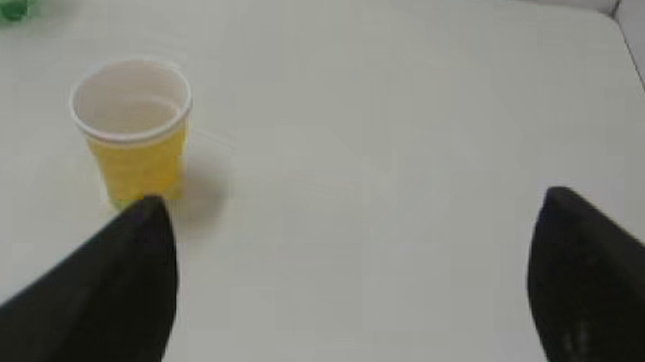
Q: For alignment with the paper cup, would you move the gripper left or right?
A: Left
Q: Depth estimate for the paper cup, please. I need it in cm.
A: 44.2 centimetres
